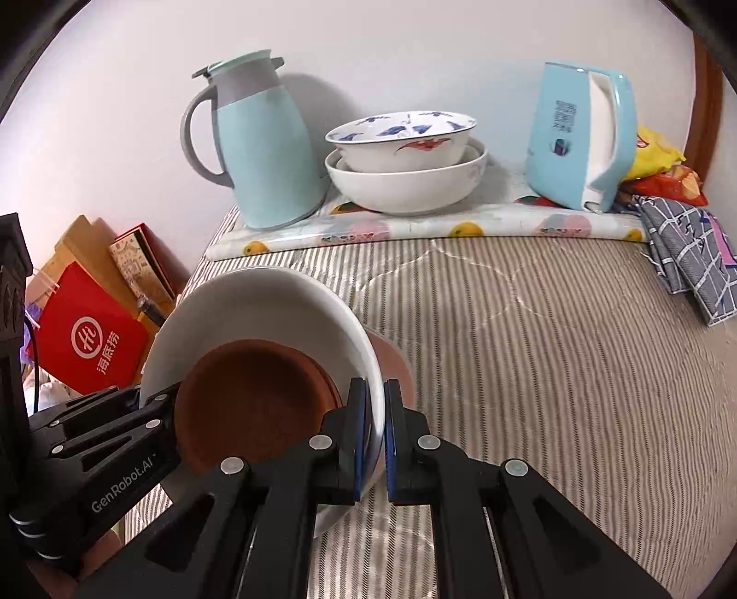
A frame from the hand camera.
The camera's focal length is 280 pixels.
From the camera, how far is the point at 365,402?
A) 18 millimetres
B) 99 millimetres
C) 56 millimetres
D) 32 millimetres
B
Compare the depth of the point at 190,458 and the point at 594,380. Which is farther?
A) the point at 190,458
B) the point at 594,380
B
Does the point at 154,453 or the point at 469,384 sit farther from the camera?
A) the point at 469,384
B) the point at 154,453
A
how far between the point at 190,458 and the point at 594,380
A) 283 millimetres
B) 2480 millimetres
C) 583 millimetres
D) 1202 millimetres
A
